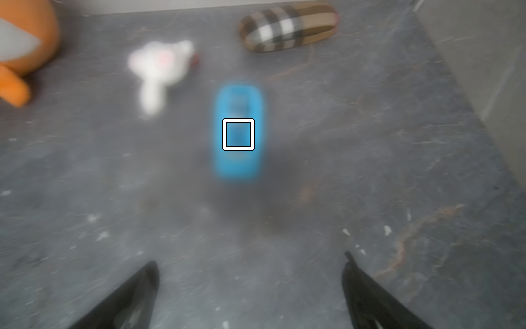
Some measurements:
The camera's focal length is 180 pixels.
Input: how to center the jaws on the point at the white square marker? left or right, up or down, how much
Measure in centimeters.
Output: 2.0 to the left and 2.6 up
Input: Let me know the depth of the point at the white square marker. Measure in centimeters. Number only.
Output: 20.2
